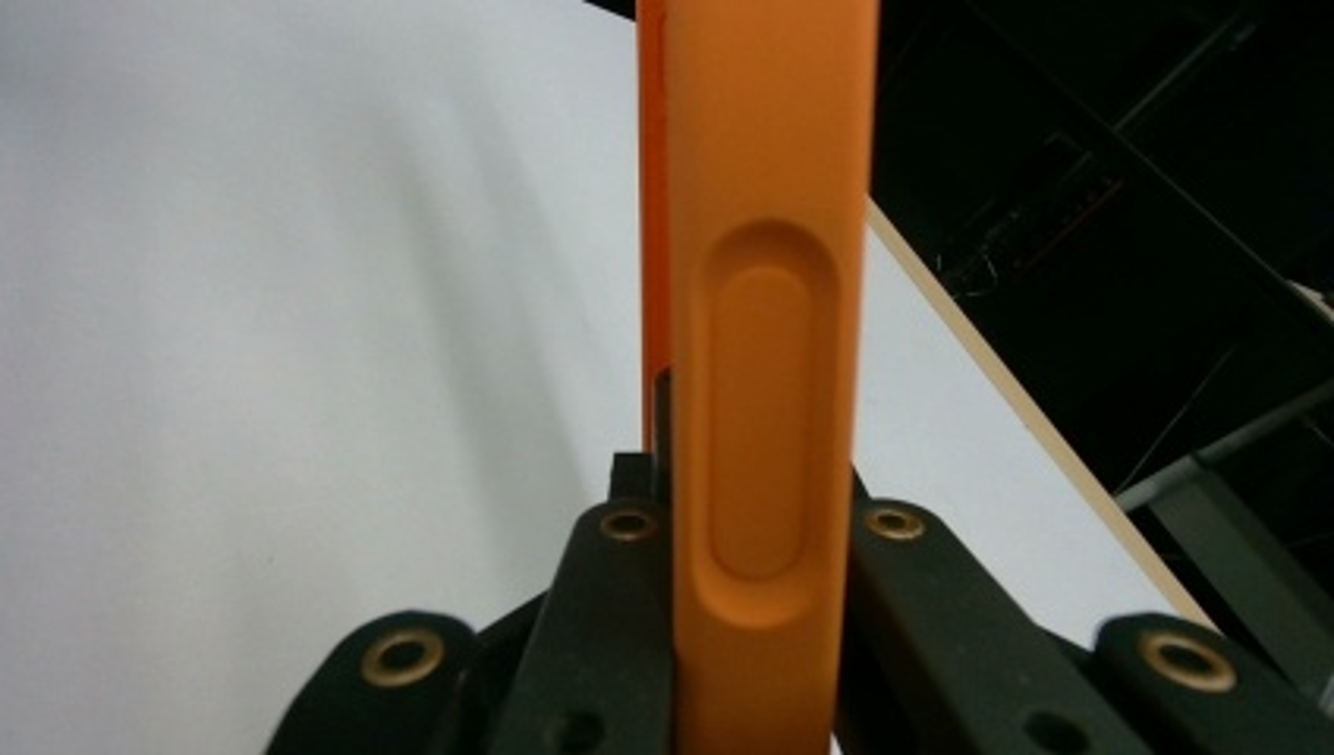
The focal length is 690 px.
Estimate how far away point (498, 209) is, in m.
0.30
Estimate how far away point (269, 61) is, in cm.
28.1
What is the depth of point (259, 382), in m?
0.19
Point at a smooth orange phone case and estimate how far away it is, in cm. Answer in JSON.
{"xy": [772, 61], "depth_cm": 4.3}
